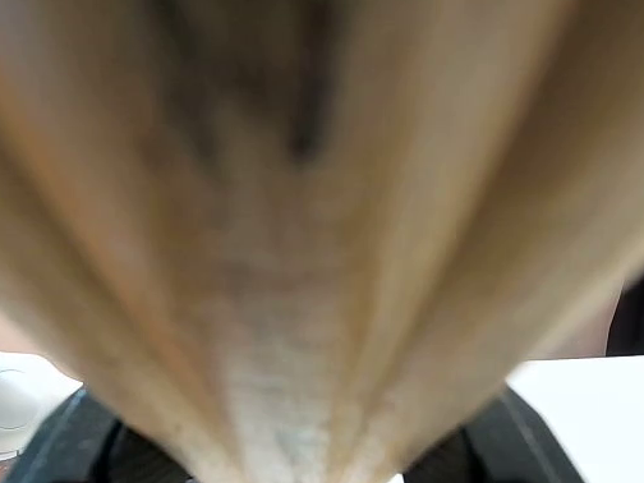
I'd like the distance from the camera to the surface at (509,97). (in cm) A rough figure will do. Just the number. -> 4
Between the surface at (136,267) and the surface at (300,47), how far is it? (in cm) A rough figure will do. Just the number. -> 3
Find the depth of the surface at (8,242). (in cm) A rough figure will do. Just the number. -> 4
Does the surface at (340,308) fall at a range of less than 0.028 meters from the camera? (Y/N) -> N
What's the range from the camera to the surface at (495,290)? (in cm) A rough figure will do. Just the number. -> 5
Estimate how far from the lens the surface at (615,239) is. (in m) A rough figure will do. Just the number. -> 0.05
